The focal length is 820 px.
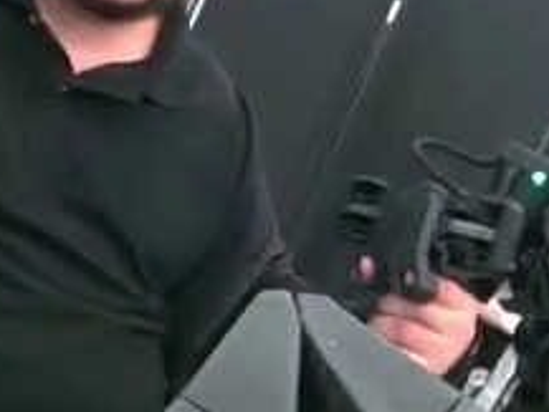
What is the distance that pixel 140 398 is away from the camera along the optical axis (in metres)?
0.784

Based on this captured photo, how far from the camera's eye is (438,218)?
0.688 metres

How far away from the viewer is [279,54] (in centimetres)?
190.4

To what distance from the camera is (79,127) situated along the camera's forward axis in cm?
69.8

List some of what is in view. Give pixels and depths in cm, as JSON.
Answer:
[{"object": "person", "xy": [6, 236], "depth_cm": 67.3}]

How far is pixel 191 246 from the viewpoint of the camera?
77.3 cm

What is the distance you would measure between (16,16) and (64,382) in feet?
1.054

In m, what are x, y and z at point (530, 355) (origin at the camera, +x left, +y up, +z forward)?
(-0.232, -0.136, 0.777)

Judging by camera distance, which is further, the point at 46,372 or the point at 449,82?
the point at 449,82

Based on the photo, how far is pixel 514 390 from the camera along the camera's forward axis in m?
0.797

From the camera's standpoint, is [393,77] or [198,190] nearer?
[198,190]

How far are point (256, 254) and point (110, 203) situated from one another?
179mm

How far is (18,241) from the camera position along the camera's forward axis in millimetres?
679

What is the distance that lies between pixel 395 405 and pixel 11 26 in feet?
2.154

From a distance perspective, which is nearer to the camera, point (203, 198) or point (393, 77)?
point (203, 198)

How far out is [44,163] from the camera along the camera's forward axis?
68.3 centimetres

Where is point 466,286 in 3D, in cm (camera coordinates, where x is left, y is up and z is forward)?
(-15.7, -6.7, 69.8)

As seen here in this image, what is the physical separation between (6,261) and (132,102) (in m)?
0.175
